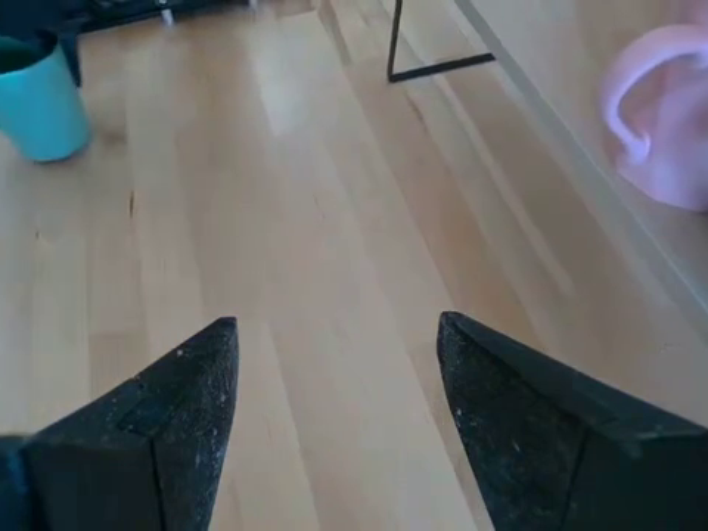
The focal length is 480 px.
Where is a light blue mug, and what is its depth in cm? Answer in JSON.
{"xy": [18, 78], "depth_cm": 39.4}
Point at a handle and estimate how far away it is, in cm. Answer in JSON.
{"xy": [674, 42], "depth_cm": 16.7}
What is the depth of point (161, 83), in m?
0.525
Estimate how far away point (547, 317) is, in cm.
35.6
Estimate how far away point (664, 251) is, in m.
0.214
